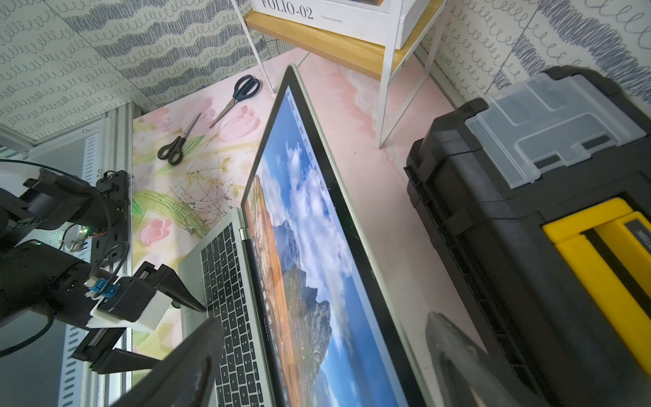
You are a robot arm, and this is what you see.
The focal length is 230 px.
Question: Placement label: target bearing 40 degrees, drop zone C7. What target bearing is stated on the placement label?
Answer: The stated target bearing is 40 degrees.

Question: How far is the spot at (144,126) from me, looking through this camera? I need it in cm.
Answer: 57.9

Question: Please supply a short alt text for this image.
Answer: Robot workspace with laptop and toolbox

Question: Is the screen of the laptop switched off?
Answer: No, the screen is displaying a landscape image with a blue sky.

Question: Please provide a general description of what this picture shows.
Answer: The picture shows an open laptop on a floral-patterned surface, with scissors, a small shelf, a black and yellow toolbox and a black robotic arm around it.

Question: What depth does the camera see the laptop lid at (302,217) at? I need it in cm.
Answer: 16.4

